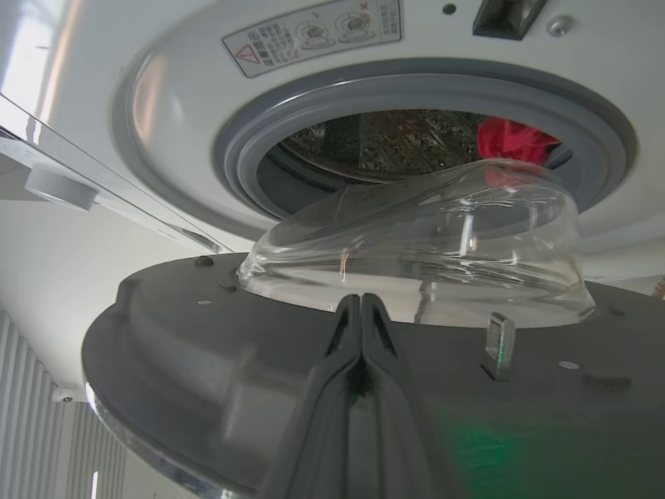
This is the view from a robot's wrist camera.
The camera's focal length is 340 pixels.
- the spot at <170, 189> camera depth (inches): 12
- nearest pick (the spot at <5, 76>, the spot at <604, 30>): spot at <604, 30>
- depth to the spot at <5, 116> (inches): 8
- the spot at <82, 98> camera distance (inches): 7
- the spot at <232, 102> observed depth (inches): 7
